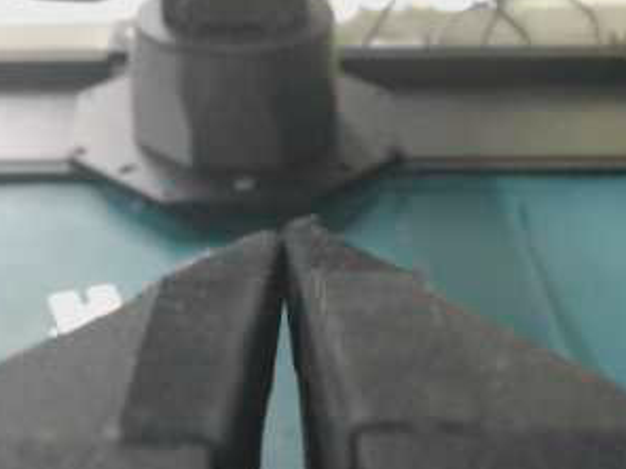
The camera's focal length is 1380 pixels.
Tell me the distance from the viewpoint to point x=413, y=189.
Looks like 685 mm.
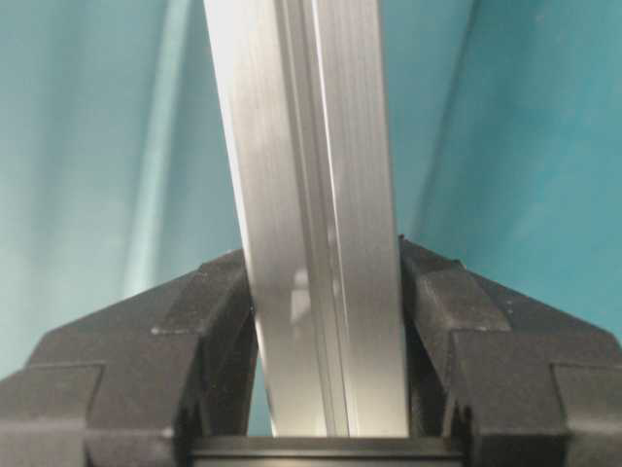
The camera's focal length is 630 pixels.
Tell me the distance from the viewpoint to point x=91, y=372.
Looks like 79 mm.
